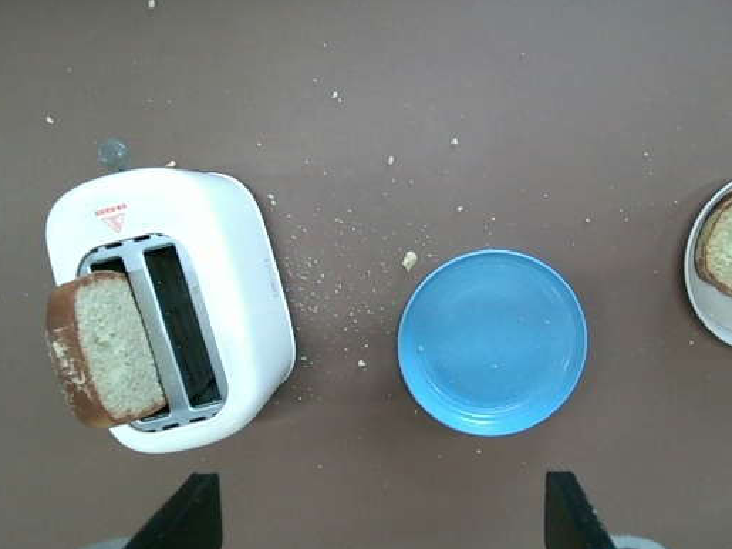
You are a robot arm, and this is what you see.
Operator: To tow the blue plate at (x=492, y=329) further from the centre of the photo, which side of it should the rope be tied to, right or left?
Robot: right
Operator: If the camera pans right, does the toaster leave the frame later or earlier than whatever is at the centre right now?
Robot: earlier
